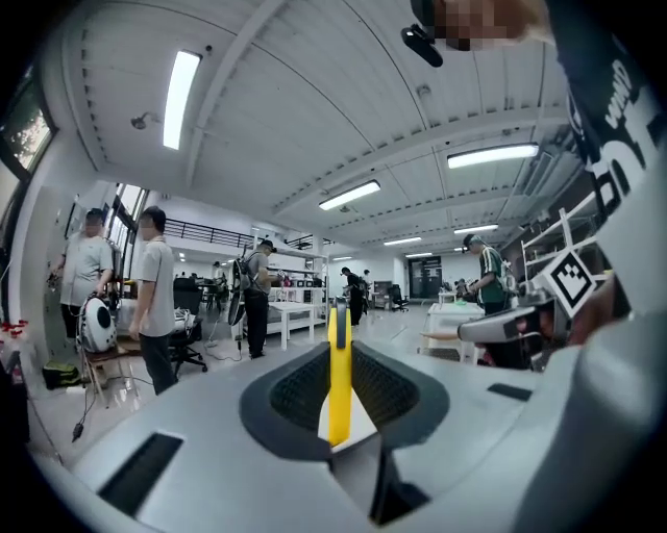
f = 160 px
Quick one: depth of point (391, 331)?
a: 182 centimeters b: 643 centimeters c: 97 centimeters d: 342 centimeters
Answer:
d
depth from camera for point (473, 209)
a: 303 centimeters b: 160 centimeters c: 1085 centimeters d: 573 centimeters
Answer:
a
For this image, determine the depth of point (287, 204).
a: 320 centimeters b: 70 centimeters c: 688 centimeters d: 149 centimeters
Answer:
a
